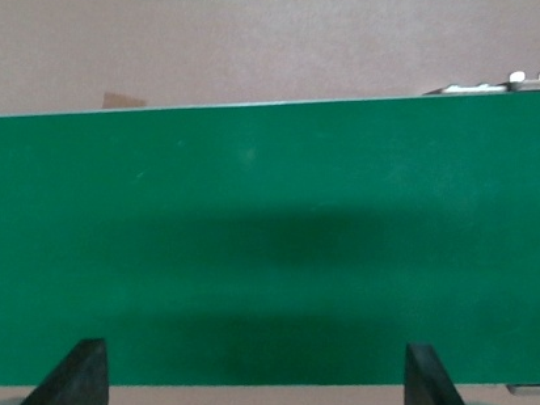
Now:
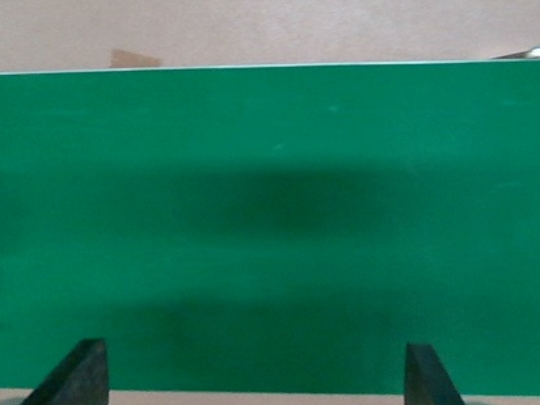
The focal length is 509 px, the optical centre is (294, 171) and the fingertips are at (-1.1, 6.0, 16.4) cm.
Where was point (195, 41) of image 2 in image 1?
[176, 84]
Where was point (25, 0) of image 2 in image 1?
[30, 52]
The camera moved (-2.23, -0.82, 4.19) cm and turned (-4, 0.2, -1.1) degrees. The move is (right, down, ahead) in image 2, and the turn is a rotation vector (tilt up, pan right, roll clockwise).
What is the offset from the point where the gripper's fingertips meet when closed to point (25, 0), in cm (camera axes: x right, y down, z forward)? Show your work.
Same point in image 1: (30, 52)
Lens distortion: small
Without the rotation = (30, 52) rotated by (4, -0.2, 1.1) degrees = (25, 8)
Parallax in y = 8 - 0 = 8 px, too small to triangulate
Depth ~ 28.5 cm
Right of the camera ~ -15.2 cm
Down from the camera ~ -9.7 cm
From the fingertips = (right, down, depth) - fingertips = (-15.2, -9.7, 28.5) - (-1.1, 6.0, 16.4) = (-14.1, -15.7, 12.1) cm
Between the fingers? no
